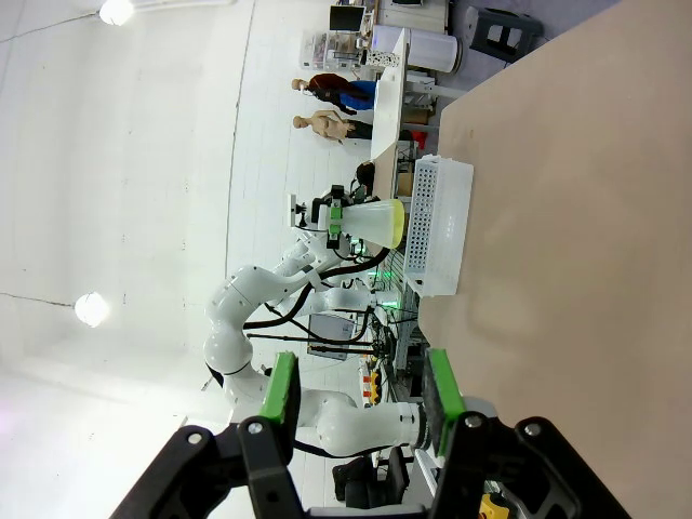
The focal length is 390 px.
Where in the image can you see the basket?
(438,227)

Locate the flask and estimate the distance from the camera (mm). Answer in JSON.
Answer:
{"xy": [373, 222], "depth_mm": 798}

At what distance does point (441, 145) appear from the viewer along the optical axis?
0.95 metres

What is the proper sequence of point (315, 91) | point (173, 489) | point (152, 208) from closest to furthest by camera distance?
point (173, 489)
point (315, 91)
point (152, 208)

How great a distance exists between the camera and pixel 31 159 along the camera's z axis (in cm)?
360.1

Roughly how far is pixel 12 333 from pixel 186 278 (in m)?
2.56

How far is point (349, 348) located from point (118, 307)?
3452 mm

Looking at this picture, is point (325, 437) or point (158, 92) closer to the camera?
point (325, 437)

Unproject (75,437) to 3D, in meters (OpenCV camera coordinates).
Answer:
(-2.614, 1.630, 2.847)

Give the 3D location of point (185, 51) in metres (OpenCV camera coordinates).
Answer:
(-1.892, -2.507, 3.801)

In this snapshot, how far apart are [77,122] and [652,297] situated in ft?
17.25

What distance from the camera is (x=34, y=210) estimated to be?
3742mm

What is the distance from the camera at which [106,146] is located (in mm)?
3887

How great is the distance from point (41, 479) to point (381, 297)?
10.746 ft

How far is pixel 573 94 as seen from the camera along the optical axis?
0.39 m

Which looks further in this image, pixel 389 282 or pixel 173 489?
pixel 389 282

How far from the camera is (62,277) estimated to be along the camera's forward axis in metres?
4.06

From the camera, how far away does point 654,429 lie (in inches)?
9.22

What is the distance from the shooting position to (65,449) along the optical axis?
267.1 cm
